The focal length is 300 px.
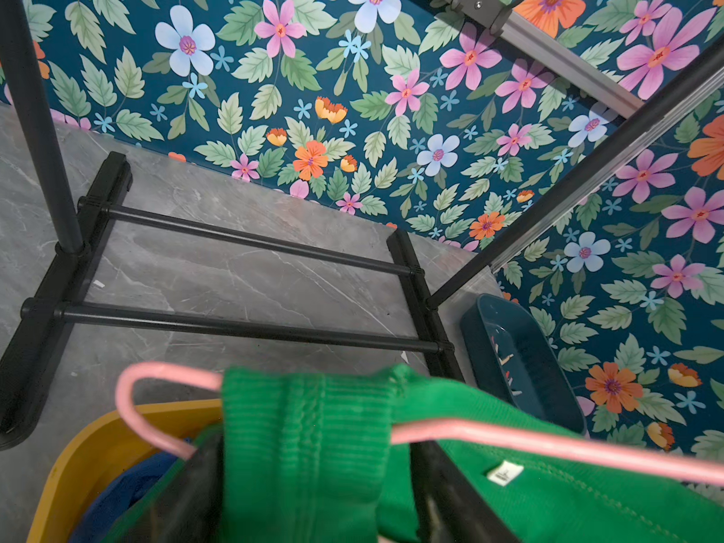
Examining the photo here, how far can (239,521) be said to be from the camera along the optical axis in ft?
0.231

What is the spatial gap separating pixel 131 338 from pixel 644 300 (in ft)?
2.851

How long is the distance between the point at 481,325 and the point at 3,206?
0.753m

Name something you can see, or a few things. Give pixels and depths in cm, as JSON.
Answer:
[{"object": "dark teal plastic bin", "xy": [482, 329], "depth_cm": 59.6}]

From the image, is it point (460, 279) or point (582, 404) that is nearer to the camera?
point (460, 279)

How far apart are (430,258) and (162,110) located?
63.4cm

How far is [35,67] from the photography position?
199 millimetres

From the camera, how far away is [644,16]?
538 millimetres

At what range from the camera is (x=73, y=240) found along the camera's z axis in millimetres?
307

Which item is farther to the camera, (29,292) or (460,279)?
(460,279)

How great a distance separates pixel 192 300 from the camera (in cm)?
39.6

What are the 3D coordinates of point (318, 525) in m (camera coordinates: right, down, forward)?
(-0.011, 0.057, 0.072)

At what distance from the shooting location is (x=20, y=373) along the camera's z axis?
24.0cm

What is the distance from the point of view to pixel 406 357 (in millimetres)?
535

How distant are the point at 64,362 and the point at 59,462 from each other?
0.444 feet

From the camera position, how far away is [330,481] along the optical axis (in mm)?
71

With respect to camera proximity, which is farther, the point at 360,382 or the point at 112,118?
the point at 112,118

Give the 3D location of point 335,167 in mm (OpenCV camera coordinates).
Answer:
(-60, -207, 642)
